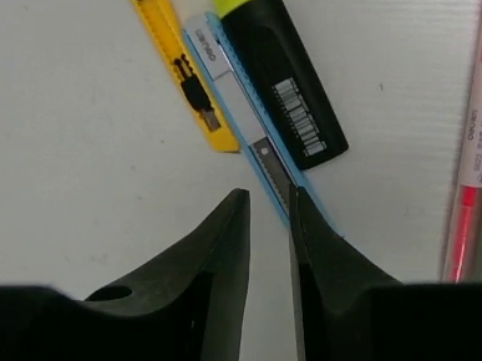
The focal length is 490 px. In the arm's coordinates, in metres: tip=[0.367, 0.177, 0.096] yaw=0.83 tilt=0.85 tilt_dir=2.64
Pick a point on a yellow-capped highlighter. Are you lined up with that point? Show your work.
Yellow-capped highlighter: pixel (279, 67)
Spot straight below the gripper: (314, 171)
Error right in the image ≈ -0.012 m
Error up in the image ≈ 0.043 m
Image right, in the arm's axes = (cos(yaw), sin(yaw)) = (cos(0.83), sin(0.83)) = (0.675, 0.738)
Image up, in the arm's axes = (-sin(yaw), cos(yaw)) = (-0.738, 0.675)
Move = error right * image right + error up * image up = -0.012 * (0.675, 0.738) + 0.043 * (-0.738, 0.675) = (-0.040, 0.020) m
Target = tip + move = (0.367, 0.177) + (-0.040, 0.020) = (0.327, 0.197) m
Distance to move = sqrt((-0.040)^2 + 0.020^2) = 0.045 m
Lined up (within 0.02 m)? 0.045 >= 0.02, so no
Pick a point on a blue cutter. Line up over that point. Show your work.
Blue cutter: pixel (234, 82)
Spot straight below the gripper: (314, 171)
Error right in the image ≈ -0.034 m
Error up in the image ≈ 0.038 m
Image right, in the arm's axes = (cos(yaw), sin(yaw)) = (cos(0.83), sin(0.83)) = (0.675, 0.738)
Image up, in the arm's axes = (-sin(yaw), cos(yaw)) = (-0.738, 0.675)
Move = error right * image right + error up * image up = -0.034 * (0.675, 0.738) + 0.038 * (-0.738, 0.675) = (-0.051, 0.001) m
Target = tip + move = (0.367, 0.177) + (-0.051, 0.001) = (0.316, 0.178) m
Distance to move = sqrt((-0.051)^2 + 0.001^2) = 0.051 m
Already lined up (within 0.02 m)? 0.051 >= 0.02, so no
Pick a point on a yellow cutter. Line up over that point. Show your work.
Yellow cutter: pixel (176, 56)
Spot straight below the gripper: (314, 171)
Error right in the image ≈ -0.064 m
Error up in the image ≈ 0.051 m
Image right, in the arm's axes = (cos(yaw), sin(yaw)) = (cos(0.83), sin(0.83)) = (0.675, 0.738)
Image up, in the arm's axes = (-sin(yaw), cos(yaw)) = (-0.738, 0.675)
Move = error right * image right + error up * image up = -0.064 * (0.675, 0.738) + 0.051 * (-0.738, 0.675) = (-0.081, -0.013) m
Target = tip + move = (0.367, 0.177) + (-0.081, -0.013) = (0.286, 0.164) m
Distance to move = sqrt((-0.081)^2 + (-0.013)^2) = 0.082 m
Already lined up (within 0.02 m)? 0.082 >= 0.02, so no
